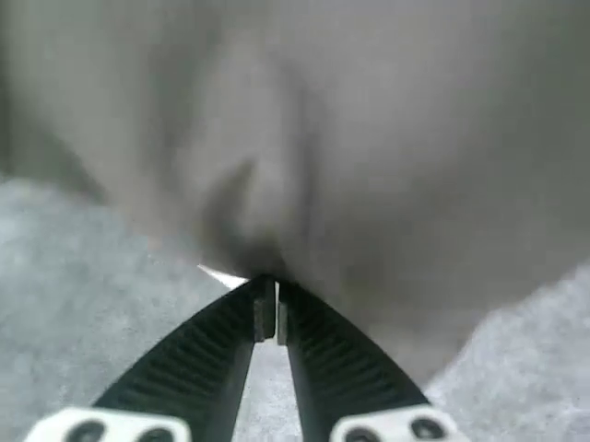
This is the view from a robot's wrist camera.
**Let me know the depth of the point at (578,409).**
19.3 cm

**How far is it from the point at (317,205) over to the point at (273,254)?**
2.3 cm

**i need the depth for the point at (317,205)**
13.0 cm

**i need the depth for the point at (437,112)**
11.3 cm

